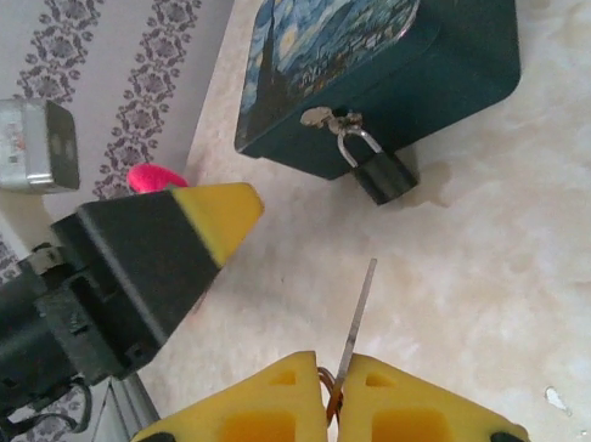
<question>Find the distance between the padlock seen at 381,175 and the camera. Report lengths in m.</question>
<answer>roughly 0.274 m</answer>
